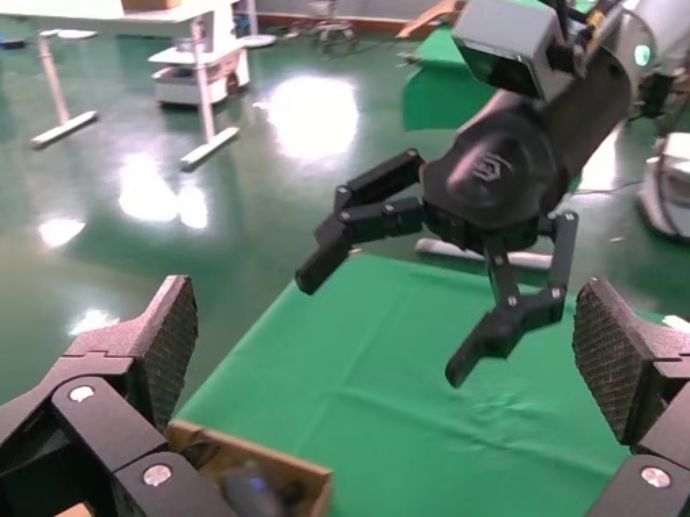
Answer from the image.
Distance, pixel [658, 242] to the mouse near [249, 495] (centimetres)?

Roughly 234.0 cm.

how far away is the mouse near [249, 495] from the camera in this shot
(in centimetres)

51.0 cm, roughly.

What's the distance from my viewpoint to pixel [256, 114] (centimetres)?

Pixel [256, 114] sits about 386.8 cm away.

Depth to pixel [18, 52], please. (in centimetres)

That's 530.6 cm.

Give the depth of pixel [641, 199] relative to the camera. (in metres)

The depth is 2.585 m.

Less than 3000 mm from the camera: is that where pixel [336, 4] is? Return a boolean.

false

